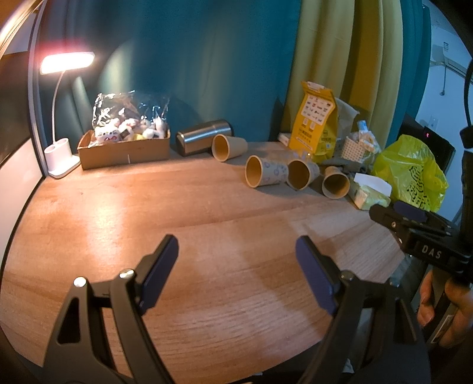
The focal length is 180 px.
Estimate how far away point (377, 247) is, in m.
0.302
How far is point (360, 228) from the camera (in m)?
0.346
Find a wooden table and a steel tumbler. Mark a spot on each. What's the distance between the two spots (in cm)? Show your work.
Wooden table: at (207, 224), depth ≈ 30.5 cm
Steel tumbler: at (204, 137), depth ≈ 48.1 cm
Offset across the image ≈ 20.9 cm
Depth offset = 48.1 - 30.5 = 17.6 cm
Total distance = √(offset across the image² + depth offset²) = √(20.9² + 17.6²) = 27.3 cm
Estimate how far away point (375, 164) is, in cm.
45.1
